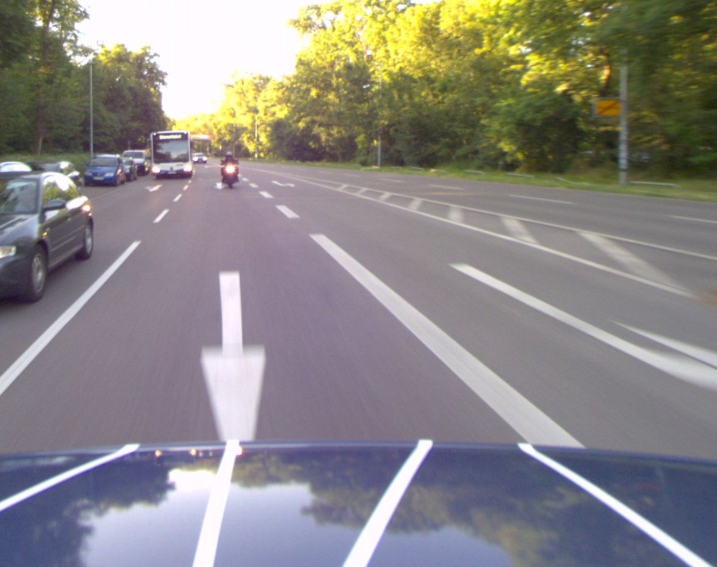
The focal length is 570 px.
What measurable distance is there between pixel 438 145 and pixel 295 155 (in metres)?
35.1

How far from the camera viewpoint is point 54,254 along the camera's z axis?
6289mm

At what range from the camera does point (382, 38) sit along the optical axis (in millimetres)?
55459

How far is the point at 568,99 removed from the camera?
98.2ft

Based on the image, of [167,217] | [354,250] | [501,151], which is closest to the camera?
[354,250]

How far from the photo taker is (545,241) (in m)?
10.8

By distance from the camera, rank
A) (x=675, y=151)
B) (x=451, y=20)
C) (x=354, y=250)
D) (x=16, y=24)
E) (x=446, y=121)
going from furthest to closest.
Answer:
(x=451, y=20)
(x=446, y=121)
(x=675, y=151)
(x=16, y=24)
(x=354, y=250)

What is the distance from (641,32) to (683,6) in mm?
1117

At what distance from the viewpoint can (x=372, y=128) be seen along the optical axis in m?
50.7

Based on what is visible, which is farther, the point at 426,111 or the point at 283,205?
the point at 426,111

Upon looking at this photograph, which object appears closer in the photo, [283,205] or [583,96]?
[283,205]

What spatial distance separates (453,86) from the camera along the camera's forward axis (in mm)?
39818

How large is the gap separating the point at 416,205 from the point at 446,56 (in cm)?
3511

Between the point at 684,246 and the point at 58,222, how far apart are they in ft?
31.2

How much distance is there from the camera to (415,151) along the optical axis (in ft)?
138

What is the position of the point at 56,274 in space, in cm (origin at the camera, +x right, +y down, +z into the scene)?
(-366, -5, 648)

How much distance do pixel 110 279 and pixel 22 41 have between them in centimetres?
1557

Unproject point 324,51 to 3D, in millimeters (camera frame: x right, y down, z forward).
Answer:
(-3900, -27293, 64678)

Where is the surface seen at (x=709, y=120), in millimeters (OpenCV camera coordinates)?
(11653, -5815, 21834)

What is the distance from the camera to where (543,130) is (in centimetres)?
2931

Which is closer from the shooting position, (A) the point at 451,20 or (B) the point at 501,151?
(B) the point at 501,151

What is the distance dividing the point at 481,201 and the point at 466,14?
91.7ft

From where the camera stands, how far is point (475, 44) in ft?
134
